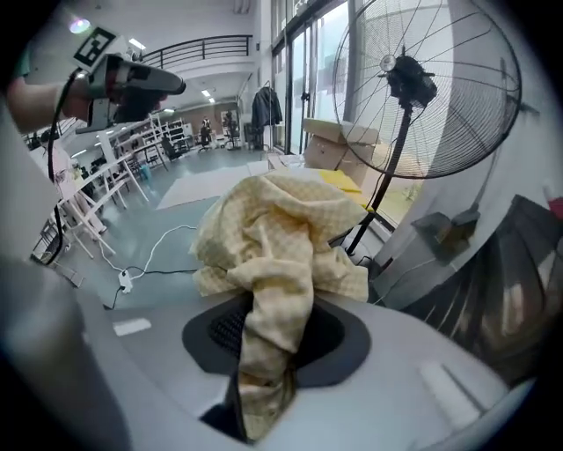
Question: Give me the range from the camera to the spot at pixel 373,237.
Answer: 1031 mm

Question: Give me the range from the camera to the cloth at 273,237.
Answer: 97 mm

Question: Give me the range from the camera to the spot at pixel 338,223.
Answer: 101 mm

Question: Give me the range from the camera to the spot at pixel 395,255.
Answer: 693 mm

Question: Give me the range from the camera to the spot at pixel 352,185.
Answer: 568 mm

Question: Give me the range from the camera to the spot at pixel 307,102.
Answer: 1564 mm

